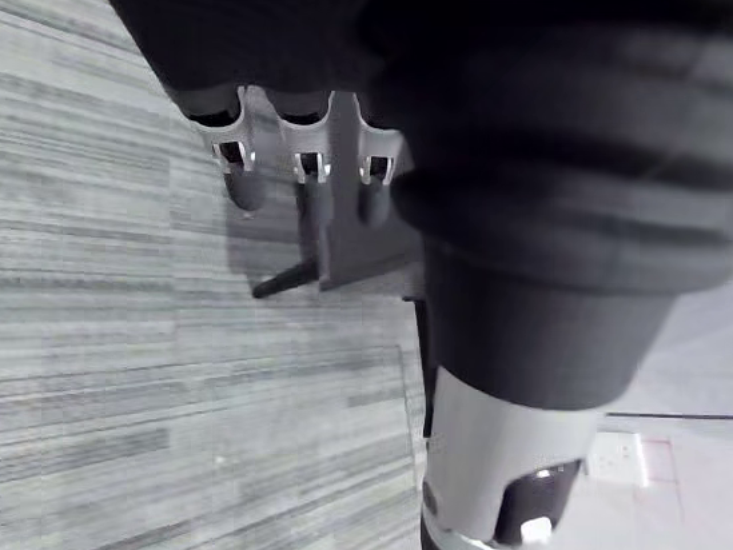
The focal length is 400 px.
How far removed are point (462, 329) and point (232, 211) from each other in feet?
2.135

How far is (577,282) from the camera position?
59 mm

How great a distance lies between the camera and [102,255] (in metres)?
0.544

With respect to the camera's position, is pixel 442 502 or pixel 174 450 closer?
pixel 442 502

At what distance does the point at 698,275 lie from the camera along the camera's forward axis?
0.193 feet

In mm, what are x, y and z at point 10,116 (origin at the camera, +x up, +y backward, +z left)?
(189, -509, 425)

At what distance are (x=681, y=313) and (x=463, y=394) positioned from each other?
2.301ft

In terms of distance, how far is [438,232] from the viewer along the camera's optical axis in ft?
0.210

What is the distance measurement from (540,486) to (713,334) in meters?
0.686

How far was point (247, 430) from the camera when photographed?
0.624 m

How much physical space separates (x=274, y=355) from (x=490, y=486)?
2.070ft

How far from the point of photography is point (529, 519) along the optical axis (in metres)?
0.077

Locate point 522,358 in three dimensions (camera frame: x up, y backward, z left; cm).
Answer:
(-1.4, -6.5, -2.6)

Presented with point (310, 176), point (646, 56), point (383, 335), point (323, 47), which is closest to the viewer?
point (646, 56)

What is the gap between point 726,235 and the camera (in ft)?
0.189

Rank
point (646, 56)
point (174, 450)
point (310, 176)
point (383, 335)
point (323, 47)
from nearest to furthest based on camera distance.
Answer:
point (646, 56) → point (323, 47) → point (310, 176) → point (174, 450) → point (383, 335)

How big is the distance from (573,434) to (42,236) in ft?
2.015

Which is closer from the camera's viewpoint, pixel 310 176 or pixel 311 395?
pixel 310 176

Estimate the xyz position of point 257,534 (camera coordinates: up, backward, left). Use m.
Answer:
(-0.383, -0.607, 0.160)

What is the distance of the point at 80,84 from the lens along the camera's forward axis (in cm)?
56.1

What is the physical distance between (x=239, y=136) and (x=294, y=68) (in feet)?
0.193

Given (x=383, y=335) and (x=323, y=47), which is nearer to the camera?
(x=323, y=47)

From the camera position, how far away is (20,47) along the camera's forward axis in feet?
1.728
